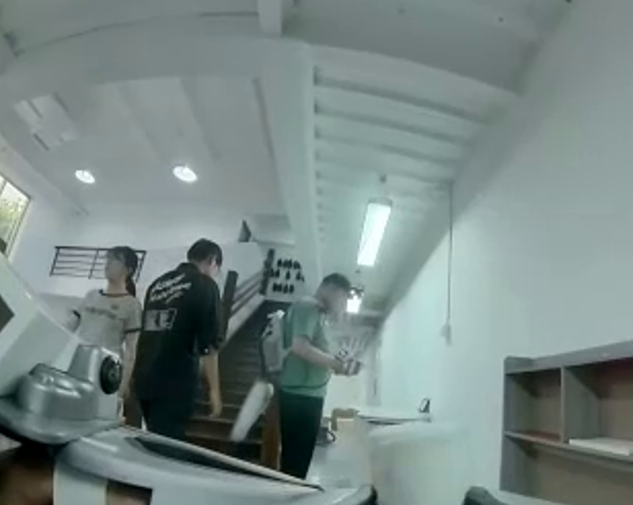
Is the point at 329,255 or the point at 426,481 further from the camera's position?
the point at 329,255

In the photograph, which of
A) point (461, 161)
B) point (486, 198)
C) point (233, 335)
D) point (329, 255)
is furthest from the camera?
point (233, 335)

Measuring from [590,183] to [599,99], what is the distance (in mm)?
318

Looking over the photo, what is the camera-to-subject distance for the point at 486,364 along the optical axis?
1231 mm

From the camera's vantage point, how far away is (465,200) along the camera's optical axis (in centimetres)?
196.7

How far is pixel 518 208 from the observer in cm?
121.9

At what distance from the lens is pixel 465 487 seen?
72mm

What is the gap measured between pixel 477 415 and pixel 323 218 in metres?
2.407

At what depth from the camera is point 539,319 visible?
2.941 ft

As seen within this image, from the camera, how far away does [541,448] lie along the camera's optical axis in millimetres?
666

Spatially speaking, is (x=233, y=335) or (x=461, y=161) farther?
(x=233, y=335)

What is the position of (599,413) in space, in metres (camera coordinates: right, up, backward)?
(0.699, -0.381, -0.488)

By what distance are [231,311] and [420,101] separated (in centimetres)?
400.5

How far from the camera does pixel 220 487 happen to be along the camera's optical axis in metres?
0.090

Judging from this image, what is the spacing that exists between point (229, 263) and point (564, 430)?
484.8cm

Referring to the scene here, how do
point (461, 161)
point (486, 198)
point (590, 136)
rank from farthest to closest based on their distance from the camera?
1. point (461, 161)
2. point (486, 198)
3. point (590, 136)

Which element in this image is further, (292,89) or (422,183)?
(422,183)

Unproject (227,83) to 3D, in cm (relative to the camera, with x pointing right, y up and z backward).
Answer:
(-114.4, 205.3, -388.5)

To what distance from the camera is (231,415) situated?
9.801 ft

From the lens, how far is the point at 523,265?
109.4 cm

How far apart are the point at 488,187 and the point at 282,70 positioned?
4.167 ft

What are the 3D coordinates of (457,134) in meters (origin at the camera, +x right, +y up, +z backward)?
(0.882, 0.837, -1.959)

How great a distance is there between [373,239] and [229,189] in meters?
4.138
